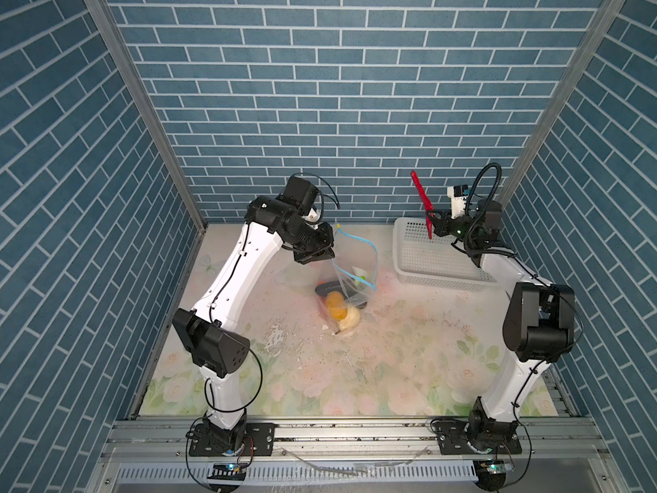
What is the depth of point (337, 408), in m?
0.805
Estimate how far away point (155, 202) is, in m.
0.954
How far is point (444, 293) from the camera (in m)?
1.029
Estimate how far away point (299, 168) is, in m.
1.065
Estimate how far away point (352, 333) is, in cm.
93.5
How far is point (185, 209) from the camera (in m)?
1.160
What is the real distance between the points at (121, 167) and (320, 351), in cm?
74.2
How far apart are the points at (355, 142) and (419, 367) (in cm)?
72.7
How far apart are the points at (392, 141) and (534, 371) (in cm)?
74.7
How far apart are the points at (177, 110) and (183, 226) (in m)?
0.426
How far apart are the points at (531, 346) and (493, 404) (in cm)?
19.7
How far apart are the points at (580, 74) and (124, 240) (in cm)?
130.3
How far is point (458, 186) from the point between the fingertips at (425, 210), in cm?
14.1
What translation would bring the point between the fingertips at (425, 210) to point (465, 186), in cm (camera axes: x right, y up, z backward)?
7.4, 5.2, 11.5
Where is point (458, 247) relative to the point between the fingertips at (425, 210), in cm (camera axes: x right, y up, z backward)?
5.7, -11.5, 10.7
